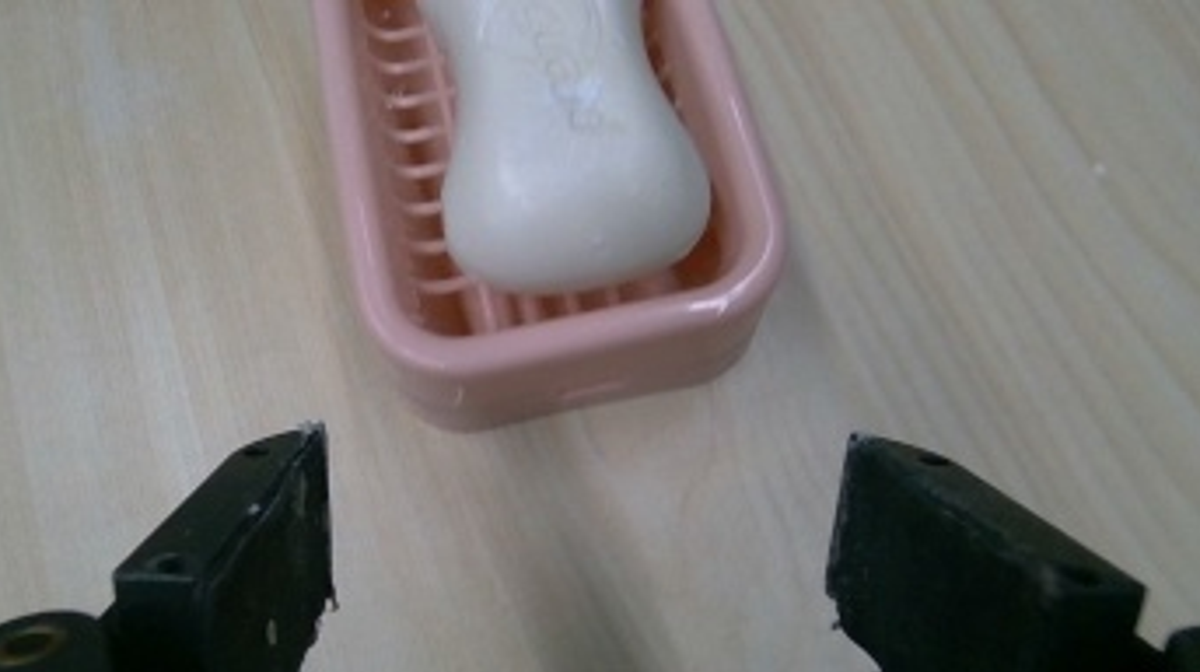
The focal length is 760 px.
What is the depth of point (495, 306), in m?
0.155
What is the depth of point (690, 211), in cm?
13.9
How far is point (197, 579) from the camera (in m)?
0.065
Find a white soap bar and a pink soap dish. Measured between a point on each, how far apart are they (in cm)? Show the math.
White soap bar: pixel (575, 176), depth ≈ 13.4 cm
Pink soap dish: pixel (498, 358), depth ≈ 14.0 cm
Gap in the image plane ≈ 3.5 cm
Depth gap = 14.0 − 13.4 = 0.6 cm
Distance = √(gap in the image plane² + depth gap²) = √(3.5² + 0.6²) = 3.6 cm
